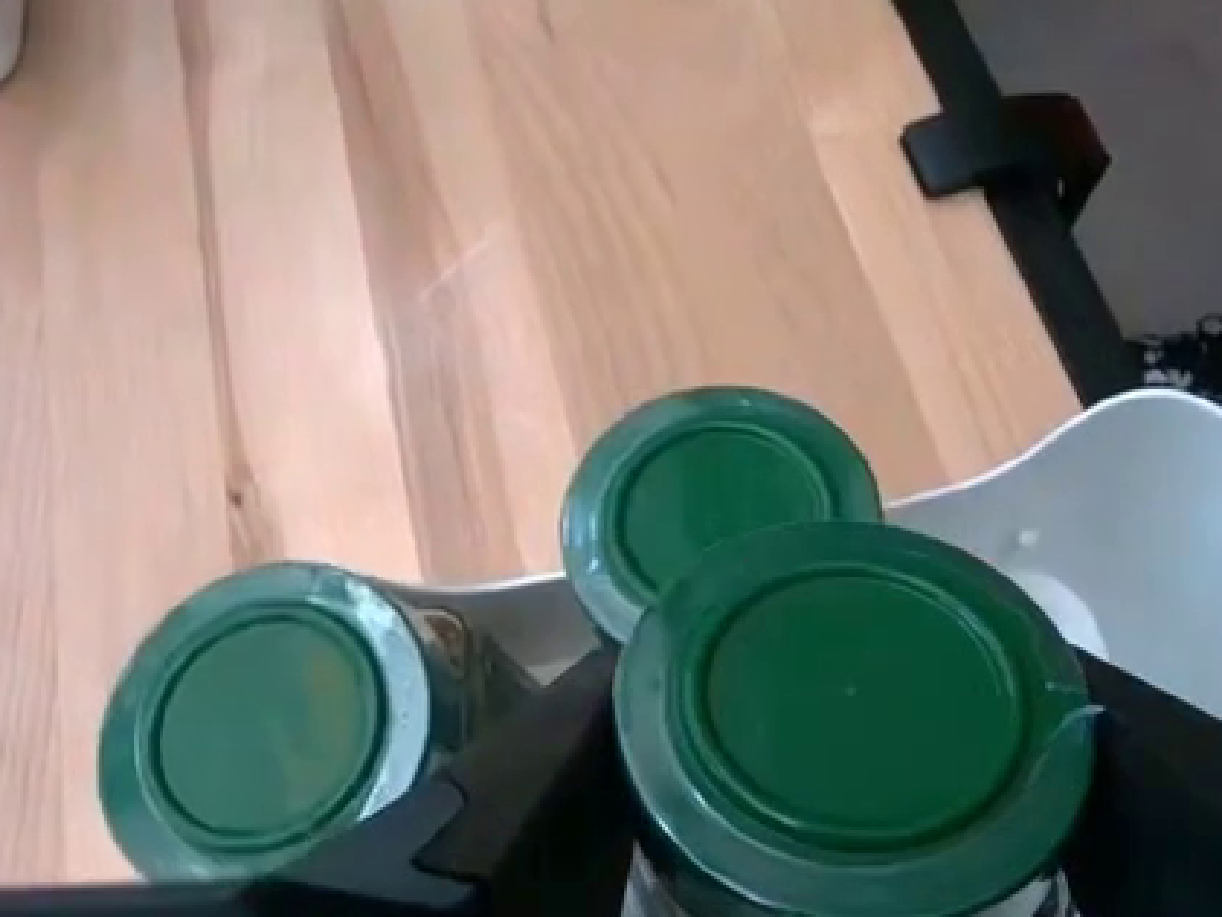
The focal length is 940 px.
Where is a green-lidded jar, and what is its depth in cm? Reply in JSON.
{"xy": [851, 686], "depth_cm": 8.6}
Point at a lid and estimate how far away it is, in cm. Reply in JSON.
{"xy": [721, 462], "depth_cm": 12.4}
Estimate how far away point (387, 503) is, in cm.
25.2
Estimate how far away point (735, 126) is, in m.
0.295
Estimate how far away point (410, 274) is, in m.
0.276
